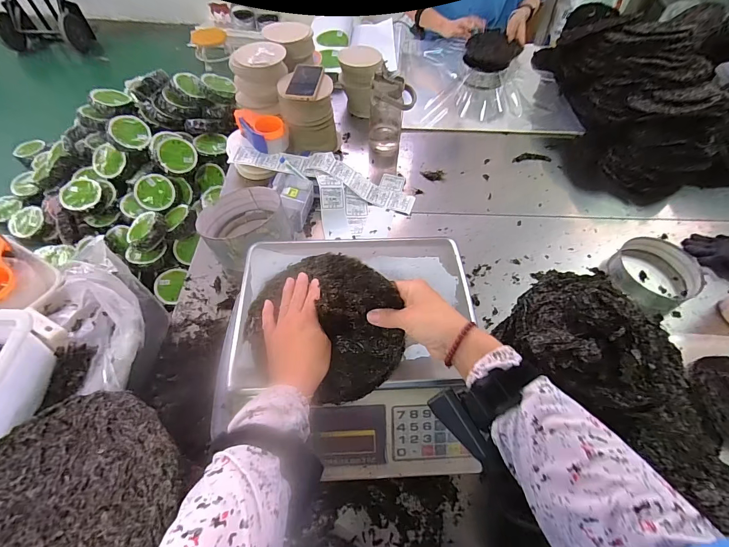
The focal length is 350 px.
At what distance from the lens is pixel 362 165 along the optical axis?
3.858 ft

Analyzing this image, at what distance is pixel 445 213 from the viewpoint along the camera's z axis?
1.01 meters

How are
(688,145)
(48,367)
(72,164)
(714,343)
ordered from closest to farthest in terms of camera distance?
1. (48,367)
2. (714,343)
3. (688,145)
4. (72,164)

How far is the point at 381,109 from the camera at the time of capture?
108.8 centimetres

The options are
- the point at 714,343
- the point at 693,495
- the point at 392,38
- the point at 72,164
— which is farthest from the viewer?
the point at 72,164

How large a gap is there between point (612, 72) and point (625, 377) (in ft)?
3.85

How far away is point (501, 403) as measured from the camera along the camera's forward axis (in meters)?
0.32

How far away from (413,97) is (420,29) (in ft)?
2.29

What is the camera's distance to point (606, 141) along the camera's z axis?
117.1cm

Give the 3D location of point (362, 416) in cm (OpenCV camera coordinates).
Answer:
(-0.3, 18.9, 46.2)

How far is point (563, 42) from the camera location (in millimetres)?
1332

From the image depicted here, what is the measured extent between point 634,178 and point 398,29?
1.17 meters

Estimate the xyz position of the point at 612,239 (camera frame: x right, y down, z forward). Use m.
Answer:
(0.687, -0.095, 0.971)

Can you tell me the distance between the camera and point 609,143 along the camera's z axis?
116.5 cm

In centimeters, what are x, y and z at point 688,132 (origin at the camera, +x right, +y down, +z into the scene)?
(91.6, -40.0, 99.2)

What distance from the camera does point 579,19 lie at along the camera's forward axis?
1434mm

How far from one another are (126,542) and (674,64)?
62.17 inches

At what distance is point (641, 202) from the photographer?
1.11 m

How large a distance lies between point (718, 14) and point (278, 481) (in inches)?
79.24

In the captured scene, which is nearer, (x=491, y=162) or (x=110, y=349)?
(x=110, y=349)

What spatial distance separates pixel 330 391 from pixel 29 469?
28.3 centimetres

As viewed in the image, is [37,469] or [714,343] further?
[714,343]

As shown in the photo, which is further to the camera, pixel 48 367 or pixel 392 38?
pixel 392 38
